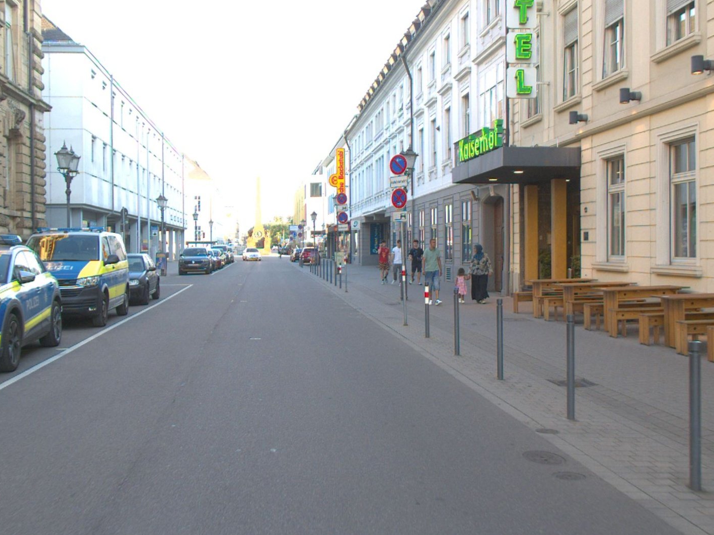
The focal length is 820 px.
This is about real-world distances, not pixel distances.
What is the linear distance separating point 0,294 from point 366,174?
53.4 meters

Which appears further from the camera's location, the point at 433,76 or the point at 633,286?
the point at 433,76

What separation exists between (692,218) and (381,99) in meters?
39.7

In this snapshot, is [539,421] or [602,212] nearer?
[539,421]

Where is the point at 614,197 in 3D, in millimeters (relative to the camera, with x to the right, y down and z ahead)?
(5819, -1509, 18772)

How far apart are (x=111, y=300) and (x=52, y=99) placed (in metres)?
28.6

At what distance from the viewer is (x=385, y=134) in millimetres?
52614

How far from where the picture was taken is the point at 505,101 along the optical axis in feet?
87.6

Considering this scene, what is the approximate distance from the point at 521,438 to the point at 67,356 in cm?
765

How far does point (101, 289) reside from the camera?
16.3m

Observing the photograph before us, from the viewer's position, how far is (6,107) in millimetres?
30262

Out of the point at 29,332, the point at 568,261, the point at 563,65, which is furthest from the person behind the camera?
the point at 568,261

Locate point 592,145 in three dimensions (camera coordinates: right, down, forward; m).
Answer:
(5.45, -2.71, 19.22)

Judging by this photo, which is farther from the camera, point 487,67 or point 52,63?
point 52,63

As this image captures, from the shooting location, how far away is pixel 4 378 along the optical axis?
998 centimetres

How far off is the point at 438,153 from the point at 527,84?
48.0 feet

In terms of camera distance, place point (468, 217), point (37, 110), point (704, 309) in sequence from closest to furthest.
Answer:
point (704, 309), point (468, 217), point (37, 110)

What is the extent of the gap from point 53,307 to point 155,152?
60.1 m

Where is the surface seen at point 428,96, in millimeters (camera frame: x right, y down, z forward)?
(3372, -7714, 38780)

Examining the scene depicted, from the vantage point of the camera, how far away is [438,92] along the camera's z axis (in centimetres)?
3566

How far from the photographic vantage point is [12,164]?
32.3 meters

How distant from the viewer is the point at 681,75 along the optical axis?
1514 centimetres

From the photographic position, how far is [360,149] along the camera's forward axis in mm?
67949
